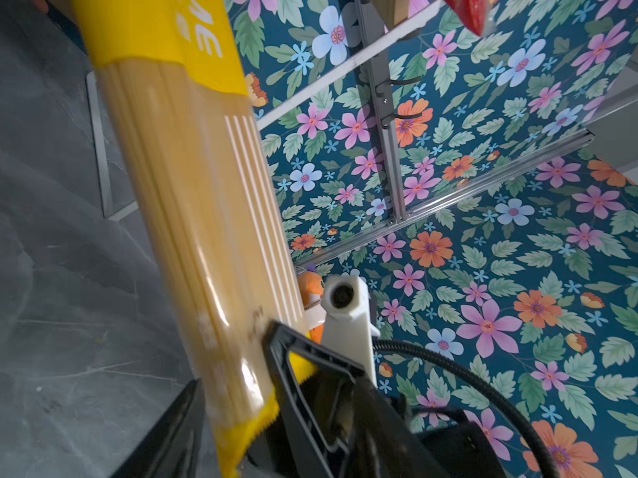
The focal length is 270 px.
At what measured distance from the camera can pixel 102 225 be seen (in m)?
0.26

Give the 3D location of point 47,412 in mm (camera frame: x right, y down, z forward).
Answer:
(-191, 115, 161)

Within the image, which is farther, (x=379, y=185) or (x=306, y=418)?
(x=379, y=185)

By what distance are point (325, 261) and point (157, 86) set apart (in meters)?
0.92

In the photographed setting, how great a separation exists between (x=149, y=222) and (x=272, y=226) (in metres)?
0.06

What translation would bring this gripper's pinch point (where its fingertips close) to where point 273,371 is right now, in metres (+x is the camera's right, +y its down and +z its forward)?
(-0.009, 0.010, 0.039)

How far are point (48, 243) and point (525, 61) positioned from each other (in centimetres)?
85.9

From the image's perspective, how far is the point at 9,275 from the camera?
0.549ft

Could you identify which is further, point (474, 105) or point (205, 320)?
point (474, 105)

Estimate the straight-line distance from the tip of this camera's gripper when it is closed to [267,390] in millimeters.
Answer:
41

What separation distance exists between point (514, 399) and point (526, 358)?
0.10 metres

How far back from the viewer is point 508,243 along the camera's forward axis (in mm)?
839

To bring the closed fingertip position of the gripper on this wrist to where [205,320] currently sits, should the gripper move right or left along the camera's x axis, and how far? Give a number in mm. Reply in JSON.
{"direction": "left", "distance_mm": 32}

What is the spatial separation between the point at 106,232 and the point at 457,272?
2.833ft

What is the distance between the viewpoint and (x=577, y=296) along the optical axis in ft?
2.43

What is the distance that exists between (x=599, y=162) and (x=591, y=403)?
23.46 inches

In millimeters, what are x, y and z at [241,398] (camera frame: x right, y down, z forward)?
(-34, 65, 112)

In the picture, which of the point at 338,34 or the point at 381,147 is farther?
the point at 381,147

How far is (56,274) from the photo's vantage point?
19.8 cm

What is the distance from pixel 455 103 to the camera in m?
0.66

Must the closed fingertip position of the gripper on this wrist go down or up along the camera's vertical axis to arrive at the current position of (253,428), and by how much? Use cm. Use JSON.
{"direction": "down", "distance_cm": 2.9}

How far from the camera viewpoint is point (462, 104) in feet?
2.19

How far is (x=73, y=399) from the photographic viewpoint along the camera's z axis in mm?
178

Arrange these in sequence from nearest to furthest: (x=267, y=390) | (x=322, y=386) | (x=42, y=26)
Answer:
1. (x=267, y=390)
2. (x=322, y=386)
3. (x=42, y=26)

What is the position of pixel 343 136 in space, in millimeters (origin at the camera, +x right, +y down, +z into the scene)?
(51, -223, 637)

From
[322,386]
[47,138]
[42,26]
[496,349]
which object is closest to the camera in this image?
[322,386]

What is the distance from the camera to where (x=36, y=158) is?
0.22 metres
